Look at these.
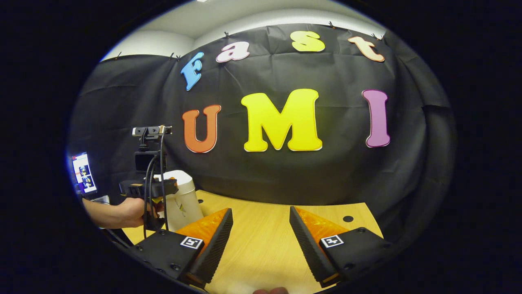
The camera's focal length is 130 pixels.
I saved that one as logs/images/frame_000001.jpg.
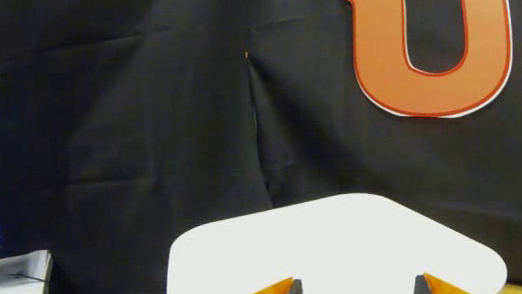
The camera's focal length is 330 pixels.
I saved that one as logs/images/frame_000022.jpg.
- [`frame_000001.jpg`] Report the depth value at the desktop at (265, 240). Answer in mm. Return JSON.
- {"value_mm": 406}
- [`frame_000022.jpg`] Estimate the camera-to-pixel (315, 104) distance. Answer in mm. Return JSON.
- {"value_mm": 592}
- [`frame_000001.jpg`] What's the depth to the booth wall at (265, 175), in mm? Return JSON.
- {"value_mm": 639}
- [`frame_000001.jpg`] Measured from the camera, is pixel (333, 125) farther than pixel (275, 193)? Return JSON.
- {"value": false}
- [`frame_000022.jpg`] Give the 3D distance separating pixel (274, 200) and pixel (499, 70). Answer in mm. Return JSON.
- {"value_mm": 580}
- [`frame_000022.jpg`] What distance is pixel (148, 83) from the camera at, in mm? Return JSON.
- {"value_mm": 674}
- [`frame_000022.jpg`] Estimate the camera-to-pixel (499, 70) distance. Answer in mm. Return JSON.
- {"value_mm": 313}
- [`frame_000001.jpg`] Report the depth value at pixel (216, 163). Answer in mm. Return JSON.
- {"value_mm": 708}
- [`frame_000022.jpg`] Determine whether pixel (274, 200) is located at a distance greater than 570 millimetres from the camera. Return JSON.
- {"value": true}
